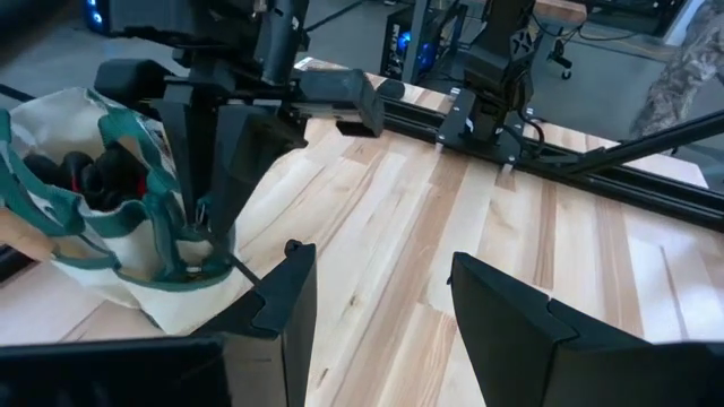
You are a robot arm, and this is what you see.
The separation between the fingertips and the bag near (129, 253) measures 21.2cm.
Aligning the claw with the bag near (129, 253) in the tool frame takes 16.6cm to the left and 5.6cm down.
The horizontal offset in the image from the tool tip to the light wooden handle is 22.7cm to the left.
